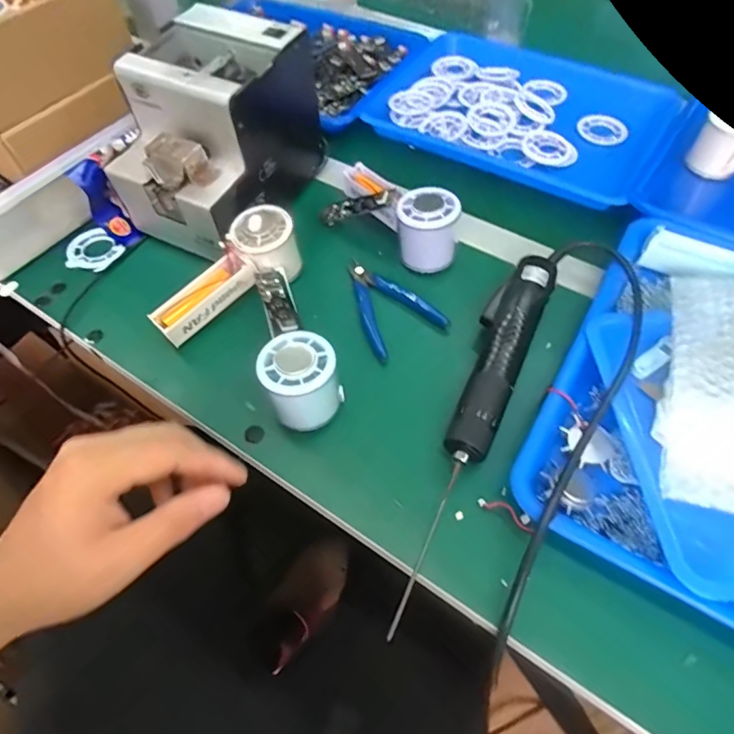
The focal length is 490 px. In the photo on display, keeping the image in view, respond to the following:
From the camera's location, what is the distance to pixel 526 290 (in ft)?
1.388

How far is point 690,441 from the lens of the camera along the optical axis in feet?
1.105

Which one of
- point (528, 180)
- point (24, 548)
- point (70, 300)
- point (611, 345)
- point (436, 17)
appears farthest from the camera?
point (436, 17)

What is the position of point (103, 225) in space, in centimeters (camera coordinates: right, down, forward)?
(-26.9, -14.4, 49.6)

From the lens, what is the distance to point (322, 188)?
54.4 centimetres

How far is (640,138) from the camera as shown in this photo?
0.577 m

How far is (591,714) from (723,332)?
0.489 m

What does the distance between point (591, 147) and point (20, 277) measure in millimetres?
643

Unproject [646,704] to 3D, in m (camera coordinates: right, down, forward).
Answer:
(0.175, 0.212, 0.306)

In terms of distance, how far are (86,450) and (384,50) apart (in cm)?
65.2

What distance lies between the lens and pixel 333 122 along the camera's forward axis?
58.7cm

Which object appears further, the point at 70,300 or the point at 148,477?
the point at 70,300

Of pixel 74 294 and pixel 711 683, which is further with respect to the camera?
pixel 74 294

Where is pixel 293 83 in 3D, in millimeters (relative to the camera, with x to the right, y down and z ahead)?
(-76, -294, 505)

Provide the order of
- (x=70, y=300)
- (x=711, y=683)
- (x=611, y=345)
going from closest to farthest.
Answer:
(x=711, y=683) → (x=611, y=345) → (x=70, y=300)

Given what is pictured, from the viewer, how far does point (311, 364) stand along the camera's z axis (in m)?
0.358

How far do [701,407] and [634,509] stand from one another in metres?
0.086

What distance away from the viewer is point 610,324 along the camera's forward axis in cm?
40.2

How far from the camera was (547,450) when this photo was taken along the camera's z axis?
0.369m

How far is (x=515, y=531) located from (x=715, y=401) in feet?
0.551

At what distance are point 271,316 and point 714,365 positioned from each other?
0.338m

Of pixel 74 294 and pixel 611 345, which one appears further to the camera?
pixel 74 294

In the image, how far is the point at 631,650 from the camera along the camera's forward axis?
32.0 centimetres
